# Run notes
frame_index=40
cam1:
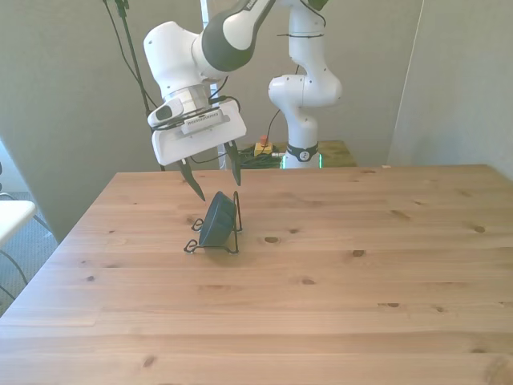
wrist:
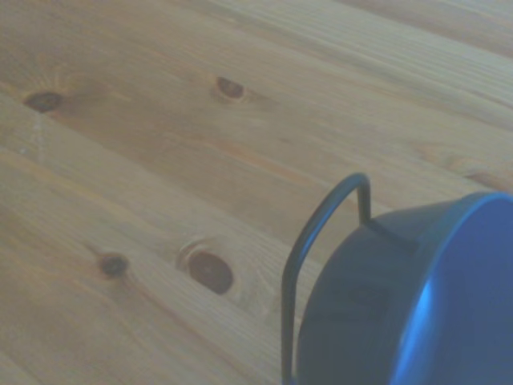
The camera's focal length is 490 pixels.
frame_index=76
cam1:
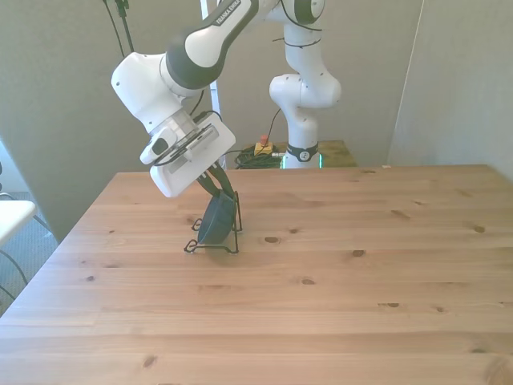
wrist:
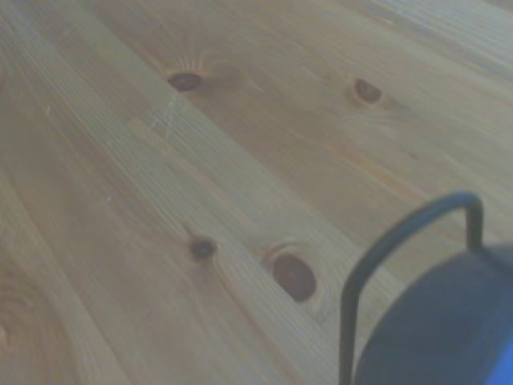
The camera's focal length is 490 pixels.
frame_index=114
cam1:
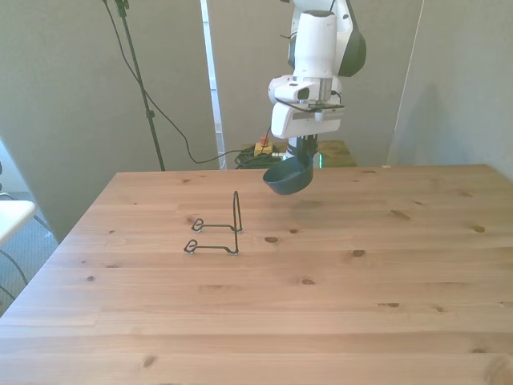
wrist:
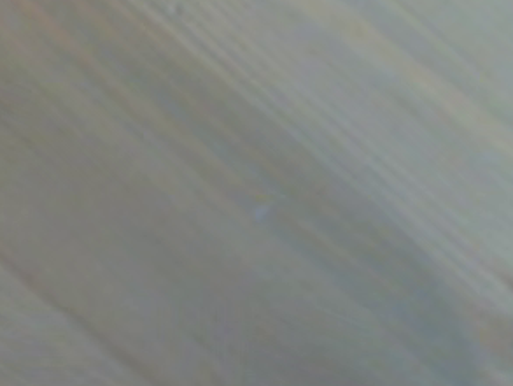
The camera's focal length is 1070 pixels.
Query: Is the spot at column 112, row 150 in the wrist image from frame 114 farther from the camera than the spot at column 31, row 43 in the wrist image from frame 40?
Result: No.
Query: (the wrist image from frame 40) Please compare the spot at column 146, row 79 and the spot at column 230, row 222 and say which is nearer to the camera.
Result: spot at column 230, row 222
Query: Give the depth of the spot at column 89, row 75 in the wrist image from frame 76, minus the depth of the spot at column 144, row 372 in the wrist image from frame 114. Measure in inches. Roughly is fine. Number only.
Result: 7
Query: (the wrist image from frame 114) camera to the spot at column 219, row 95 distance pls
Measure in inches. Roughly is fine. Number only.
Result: 11
